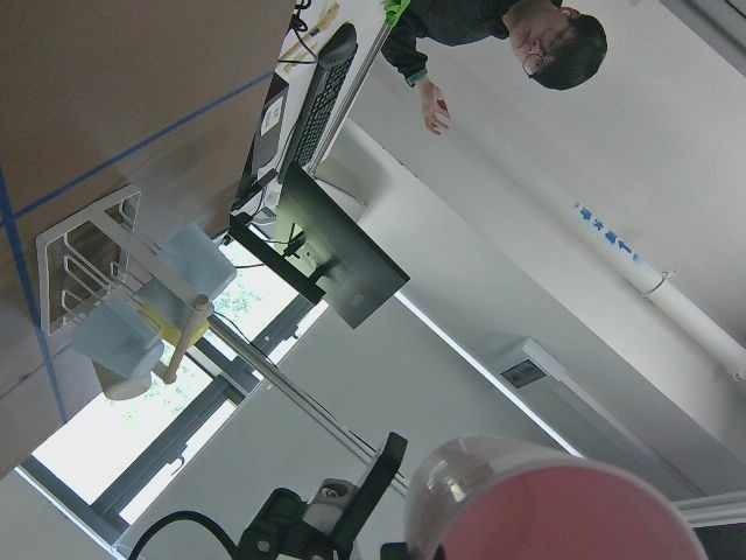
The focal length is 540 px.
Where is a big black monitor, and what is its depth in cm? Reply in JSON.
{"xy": [324, 256], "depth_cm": 119.2}
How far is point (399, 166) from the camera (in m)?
2.403
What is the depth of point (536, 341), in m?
2.620
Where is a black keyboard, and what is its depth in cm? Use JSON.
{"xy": [338, 53], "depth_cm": 113.5}
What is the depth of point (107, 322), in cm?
62.7
